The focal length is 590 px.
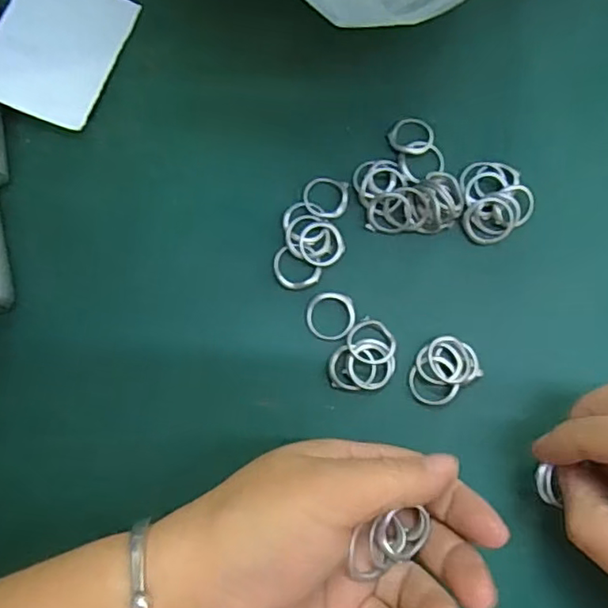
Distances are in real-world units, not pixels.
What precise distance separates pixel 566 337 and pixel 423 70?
0.145 m

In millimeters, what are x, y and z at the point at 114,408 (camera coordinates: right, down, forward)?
(-85, 47, 265)

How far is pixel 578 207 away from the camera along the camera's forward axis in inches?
10.99

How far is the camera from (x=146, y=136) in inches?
11.00

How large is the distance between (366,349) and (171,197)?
115 mm

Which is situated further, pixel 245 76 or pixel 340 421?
pixel 245 76

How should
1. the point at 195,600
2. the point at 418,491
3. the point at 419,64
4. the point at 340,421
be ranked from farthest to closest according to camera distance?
the point at 419,64, the point at 340,421, the point at 418,491, the point at 195,600

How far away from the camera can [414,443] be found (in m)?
0.261

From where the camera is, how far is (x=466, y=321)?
270 millimetres

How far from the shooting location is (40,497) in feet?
0.848

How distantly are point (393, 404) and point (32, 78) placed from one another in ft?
0.723

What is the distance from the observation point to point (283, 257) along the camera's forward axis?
0.271 meters

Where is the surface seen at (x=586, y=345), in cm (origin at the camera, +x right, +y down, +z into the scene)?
(13.0, 1.9, 27.0)

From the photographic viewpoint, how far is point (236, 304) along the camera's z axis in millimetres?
270

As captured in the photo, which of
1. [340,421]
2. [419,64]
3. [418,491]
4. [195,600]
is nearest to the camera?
[195,600]

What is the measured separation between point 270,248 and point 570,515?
0.164 meters

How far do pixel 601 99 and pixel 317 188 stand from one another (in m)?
0.149

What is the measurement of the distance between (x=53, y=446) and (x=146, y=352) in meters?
0.058

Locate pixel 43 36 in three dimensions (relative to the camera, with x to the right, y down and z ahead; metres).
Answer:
(-0.121, -0.125, 0.274)

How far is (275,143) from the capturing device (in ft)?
0.924

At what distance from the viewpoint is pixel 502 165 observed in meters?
0.280

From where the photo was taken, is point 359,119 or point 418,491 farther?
point 359,119
